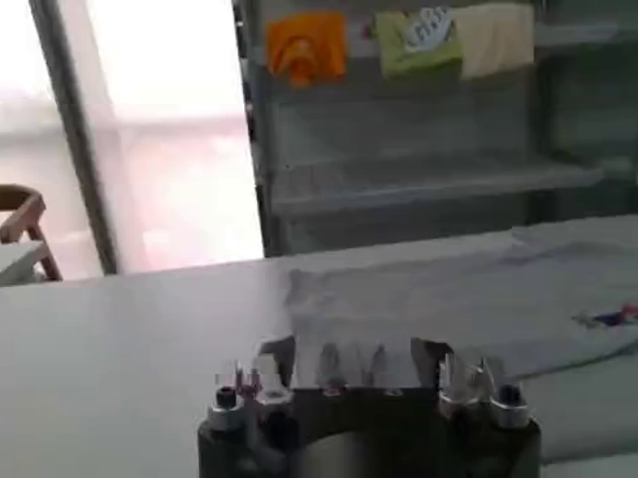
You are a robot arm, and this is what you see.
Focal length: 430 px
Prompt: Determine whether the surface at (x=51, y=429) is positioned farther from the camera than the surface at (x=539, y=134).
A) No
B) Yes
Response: A)

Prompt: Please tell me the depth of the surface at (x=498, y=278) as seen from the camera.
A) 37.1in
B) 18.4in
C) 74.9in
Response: B)

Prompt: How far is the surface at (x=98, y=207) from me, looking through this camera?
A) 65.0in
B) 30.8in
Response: A)

